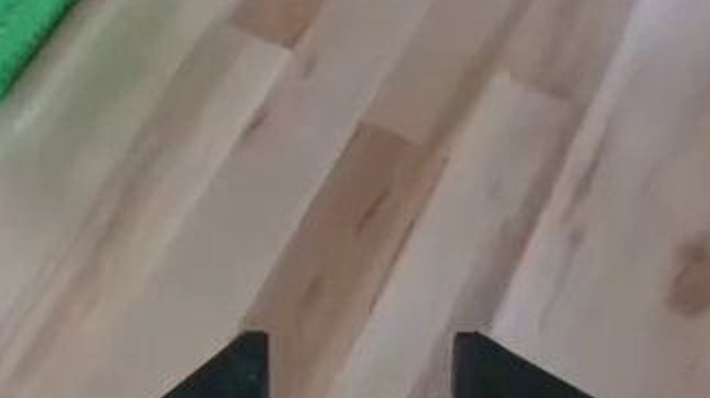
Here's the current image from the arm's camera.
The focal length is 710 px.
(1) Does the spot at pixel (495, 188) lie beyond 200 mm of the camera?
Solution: Yes.
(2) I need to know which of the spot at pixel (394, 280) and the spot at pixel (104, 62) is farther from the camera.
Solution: The spot at pixel (104, 62).
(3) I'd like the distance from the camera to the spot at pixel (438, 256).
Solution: Approx. 293 mm.
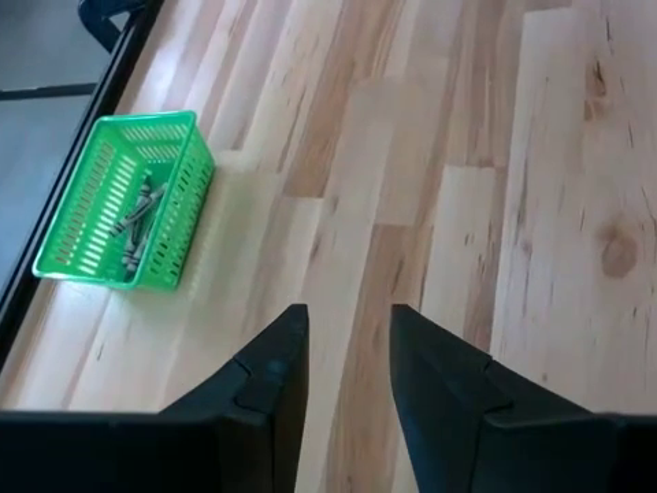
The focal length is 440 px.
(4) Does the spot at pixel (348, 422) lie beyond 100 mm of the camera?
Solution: Yes.
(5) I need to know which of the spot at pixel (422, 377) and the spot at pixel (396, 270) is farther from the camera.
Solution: The spot at pixel (396, 270).
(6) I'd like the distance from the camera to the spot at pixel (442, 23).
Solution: Approx. 382 mm.
